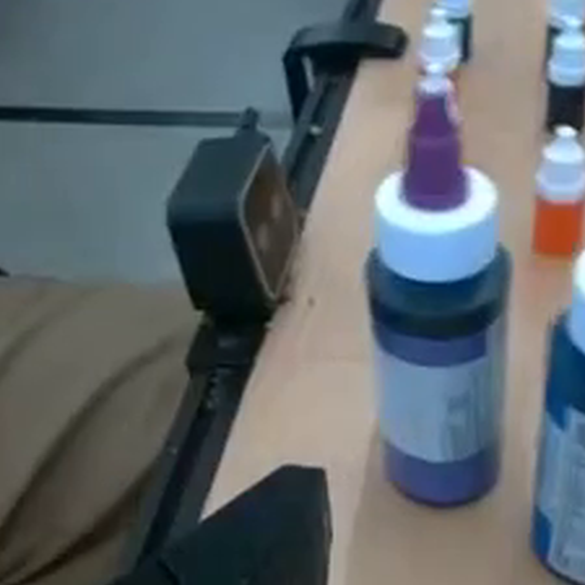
(1) Check whether the purple bottle at (438, 266) measures more than 2 centimetres from side to side. (yes/no)
Solution: yes
